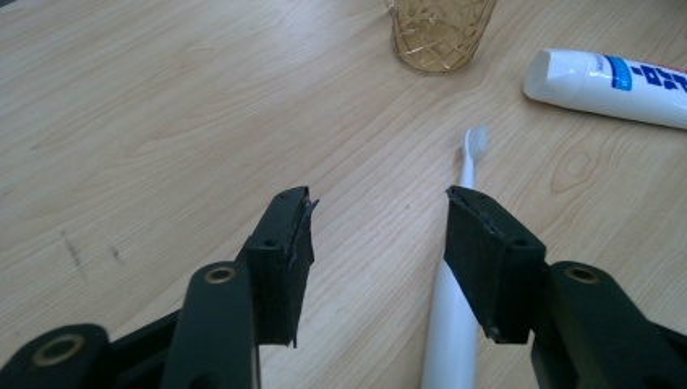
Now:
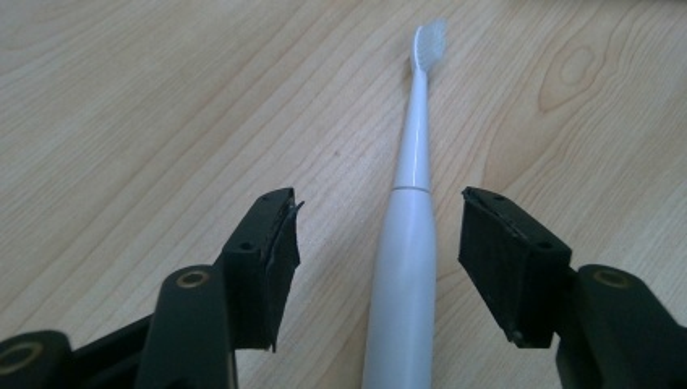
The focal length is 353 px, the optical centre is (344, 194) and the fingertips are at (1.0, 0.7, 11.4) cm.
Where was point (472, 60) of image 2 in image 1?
[503, 154]
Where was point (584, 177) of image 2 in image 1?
[585, 240]
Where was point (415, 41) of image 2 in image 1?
[466, 137]
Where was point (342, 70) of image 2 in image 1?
[413, 152]
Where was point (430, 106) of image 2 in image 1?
[474, 180]
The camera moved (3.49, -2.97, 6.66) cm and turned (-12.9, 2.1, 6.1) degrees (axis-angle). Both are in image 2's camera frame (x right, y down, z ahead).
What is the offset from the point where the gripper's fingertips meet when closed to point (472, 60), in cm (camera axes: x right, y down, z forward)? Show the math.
In image 1: (503, 154)
Lens distortion: small
Without the rotation = (503, 154) rotated by (12.9, -2.1, -6.1) degrees = (487, 54)
Disparity in x = 487 - 472 = 15 px
Pixels from centre = 487 - 344 = 143 px
Depth = (focal length × move right - pixels from centre × move ahead) / disparity = (353 × 3.49 - 143 × 6.66) / 15 = (1231.97 - 952.38) / 15 = 279.59 / 15 = 18.6 cm
Right of the camera = (x - centre x) × depth / focal length = (472 - 344) × 18.6 / 353 = 6.7 cm
Down from the camera = (y - centre y) × depth / focal length = (60 - 194) × 18.6 / 353 = -7.1 cm
From the fingertips = (right, down, depth) - fingertips = (6.7, -7.1, 18.6) - (1.0, 0.7, 11.4) = (5.7, -7.8, 7.2) cm
Between the fingers? no
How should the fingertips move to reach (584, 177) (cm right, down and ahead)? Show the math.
In image 1: (585, 240)
Lens distortion: small
Without the rotation = (585, 240) rotated by (12.9, -2.1, -6.1) degrees = (567, 135)
Disparity in y = 135 - 177 = -42 px
Pixels from centre = 135 - 194 = -59 px
Depth = (focal length × move down - pixels from centre × move ahead) / disparity = (353 × (-2.97) - (-59) × 6.66) / (-42) = (-1048.41 - (-392.94)) / (-42) = -655.47 / (-42) = 15.6 cm
Right of the camera = (x - centre x) × depth / focal length = (584 - 344) × 15.6 / 353 = 10.6 cm
Down from the camera = (y - centre y) × depth / focal length = (177 - 194) × 15.6 / 353 = -0.8 cm
From the fingertips = (right, down, depth) - fingertips = (10.6, -0.8, 15.6) - (1.0, 0.7, 11.4) = (9.6, -1.5, 4.2) cm
Between the fingers? no
